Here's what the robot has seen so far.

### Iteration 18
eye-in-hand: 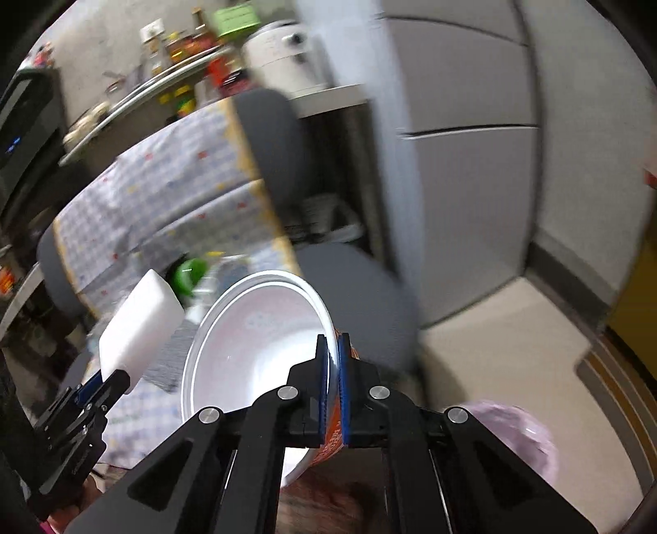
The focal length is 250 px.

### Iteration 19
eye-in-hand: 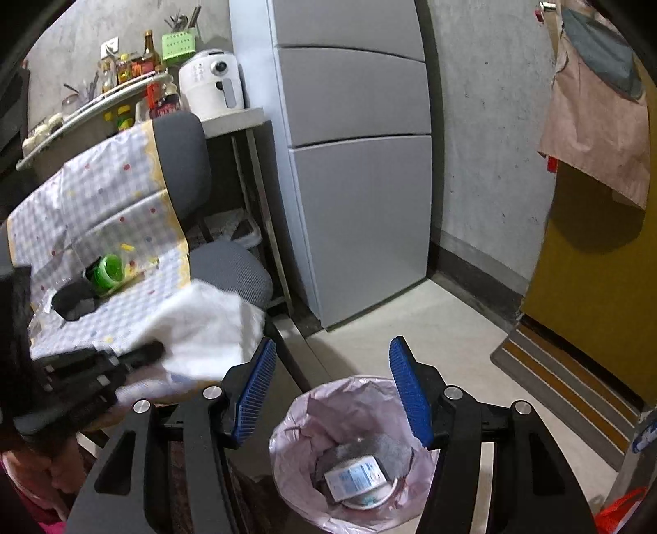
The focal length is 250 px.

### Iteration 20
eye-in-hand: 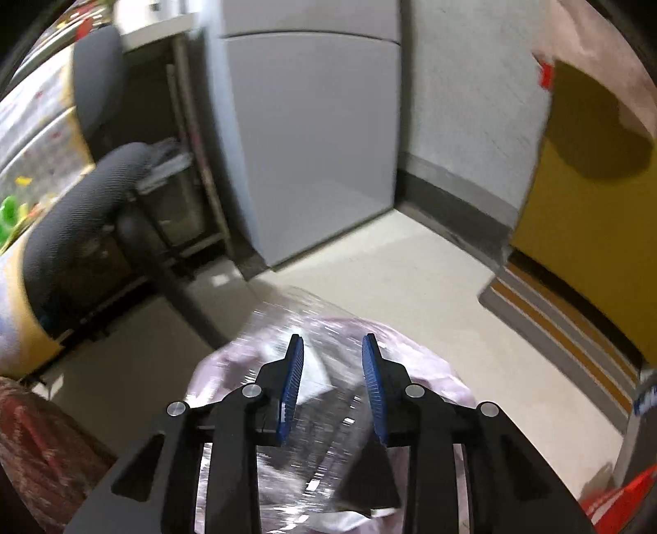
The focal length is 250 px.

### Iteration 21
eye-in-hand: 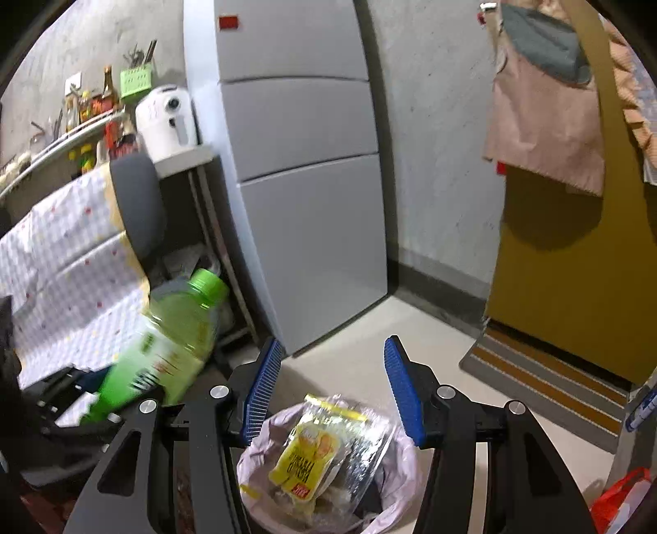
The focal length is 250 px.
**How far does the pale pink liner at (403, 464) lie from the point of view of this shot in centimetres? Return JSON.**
{"estimate_cm": 29.0}

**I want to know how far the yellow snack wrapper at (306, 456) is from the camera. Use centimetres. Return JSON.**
{"estimate_cm": 30.9}

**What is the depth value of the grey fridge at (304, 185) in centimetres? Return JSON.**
{"estimate_cm": 66.7}

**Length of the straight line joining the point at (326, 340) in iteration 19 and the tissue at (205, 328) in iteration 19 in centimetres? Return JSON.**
{"estimate_cm": 69.6}

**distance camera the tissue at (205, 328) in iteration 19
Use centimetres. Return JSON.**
{"estimate_cm": 19.0}

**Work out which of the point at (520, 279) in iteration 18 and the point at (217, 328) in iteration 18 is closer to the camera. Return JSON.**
{"estimate": "point at (217, 328) in iteration 18"}

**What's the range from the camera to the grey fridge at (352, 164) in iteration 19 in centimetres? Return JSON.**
{"estimate_cm": 62.7}

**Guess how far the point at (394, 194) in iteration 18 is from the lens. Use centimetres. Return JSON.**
{"estimate_cm": 63.1}

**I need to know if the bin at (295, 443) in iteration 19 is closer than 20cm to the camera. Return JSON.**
{"estimate": false}

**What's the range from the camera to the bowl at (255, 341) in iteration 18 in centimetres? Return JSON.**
{"estimate_cm": 18.7}

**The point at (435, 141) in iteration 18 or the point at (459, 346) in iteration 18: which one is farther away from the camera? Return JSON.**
{"estimate": "point at (459, 346) in iteration 18"}

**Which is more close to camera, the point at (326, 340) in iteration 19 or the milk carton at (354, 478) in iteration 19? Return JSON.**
{"estimate": "milk carton at (354, 478) in iteration 19"}

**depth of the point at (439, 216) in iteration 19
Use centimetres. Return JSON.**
{"estimate_cm": 95.2}

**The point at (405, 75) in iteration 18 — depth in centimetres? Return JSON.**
{"estimate_cm": 34.8}

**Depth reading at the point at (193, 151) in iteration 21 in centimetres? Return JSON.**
{"estimate_cm": 56.1}

